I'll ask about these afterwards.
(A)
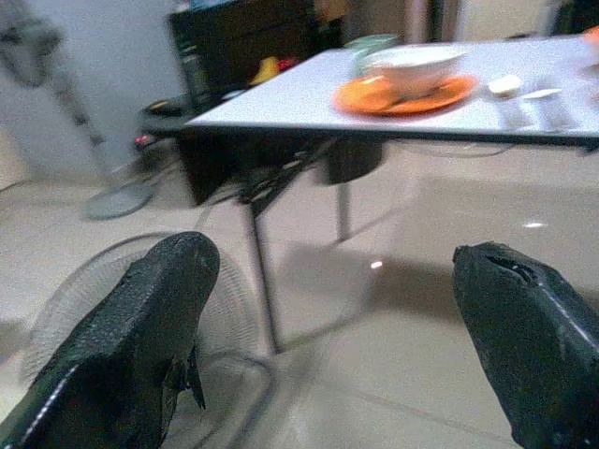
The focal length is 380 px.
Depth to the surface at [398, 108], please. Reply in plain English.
Seen from the camera, the surface at [398, 108] lies at a depth of 22.7 inches.
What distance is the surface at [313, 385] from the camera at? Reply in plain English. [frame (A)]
The camera is separated from the surface at [313, 385] by 38.0 inches.
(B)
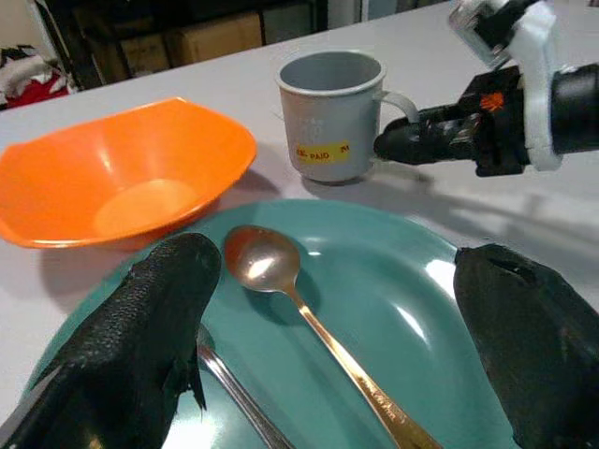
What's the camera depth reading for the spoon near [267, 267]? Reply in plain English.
Along the camera's viewing axis, the spoon near [267, 267] is 8.5 inches out.
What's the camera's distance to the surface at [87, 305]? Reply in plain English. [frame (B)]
From the lens, the surface at [87, 305] is about 7.7 inches away.
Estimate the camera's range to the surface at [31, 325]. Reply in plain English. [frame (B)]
By my estimate, the surface at [31, 325] is 8.7 inches from the camera.
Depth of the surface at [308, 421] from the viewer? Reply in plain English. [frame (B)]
The surface at [308, 421] is at a depth of 6.6 inches.
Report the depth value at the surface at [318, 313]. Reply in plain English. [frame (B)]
The camera is separated from the surface at [318, 313] by 8.3 inches.
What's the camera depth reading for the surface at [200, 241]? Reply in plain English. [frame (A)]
The range from the camera to the surface at [200, 241] is 3.6 inches.
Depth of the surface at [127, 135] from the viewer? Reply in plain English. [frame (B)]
From where the picture was taken, the surface at [127, 135] is about 13.1 inches away.
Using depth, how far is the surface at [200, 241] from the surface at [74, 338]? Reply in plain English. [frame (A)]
The distance of the surface at [200, 241] from the surface at [74, 338] is about 1.4 inches.
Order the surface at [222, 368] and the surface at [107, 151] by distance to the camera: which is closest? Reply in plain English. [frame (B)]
Of the surface at [222, 368] and the surface at [107, 151], the one in front from the camera's view is the surface at [222, 368].
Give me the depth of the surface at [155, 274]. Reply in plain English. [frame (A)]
From where the picture was taken, the surface at [155, 274] is about 2.9 inches away.
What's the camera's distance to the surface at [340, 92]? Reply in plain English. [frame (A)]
Seen from the camera, the surface at [340, 92] lies at a depth of 25.9 inches.
